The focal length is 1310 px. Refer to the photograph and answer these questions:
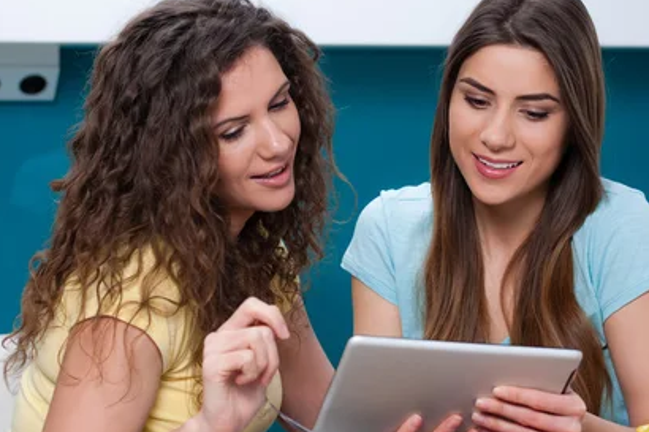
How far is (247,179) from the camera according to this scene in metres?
1.76

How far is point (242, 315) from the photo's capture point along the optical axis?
4.68 feet

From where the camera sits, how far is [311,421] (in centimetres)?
200

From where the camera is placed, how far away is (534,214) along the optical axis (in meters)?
2.09

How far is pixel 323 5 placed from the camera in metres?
2.47

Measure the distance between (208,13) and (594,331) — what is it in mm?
753

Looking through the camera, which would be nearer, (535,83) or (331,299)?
(535,83)

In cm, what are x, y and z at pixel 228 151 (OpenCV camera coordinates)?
(-13, -9, 174)

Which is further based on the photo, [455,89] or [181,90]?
[455,89]

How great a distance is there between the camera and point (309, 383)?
2.01 metres

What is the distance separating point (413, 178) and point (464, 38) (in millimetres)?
956

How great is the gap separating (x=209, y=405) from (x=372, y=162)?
1480 mm

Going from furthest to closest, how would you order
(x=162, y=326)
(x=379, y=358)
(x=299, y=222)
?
(x=299, y=222), (x=162, y=326), (x=379, y=358)

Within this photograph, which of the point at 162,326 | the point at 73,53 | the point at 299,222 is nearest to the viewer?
the point at 162,326

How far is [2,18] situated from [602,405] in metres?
1.26

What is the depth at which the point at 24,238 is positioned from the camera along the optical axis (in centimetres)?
276

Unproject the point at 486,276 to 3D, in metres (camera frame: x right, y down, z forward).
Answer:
(0.26, 0.10, 2.10)

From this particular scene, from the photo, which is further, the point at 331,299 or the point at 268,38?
the point at 331,299

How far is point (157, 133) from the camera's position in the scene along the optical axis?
1.72 m

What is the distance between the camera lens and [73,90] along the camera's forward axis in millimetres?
2762

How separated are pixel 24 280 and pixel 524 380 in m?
1.55

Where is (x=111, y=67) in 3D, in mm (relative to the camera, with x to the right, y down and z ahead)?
(-287, -200, 1770)

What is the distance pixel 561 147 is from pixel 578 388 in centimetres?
36
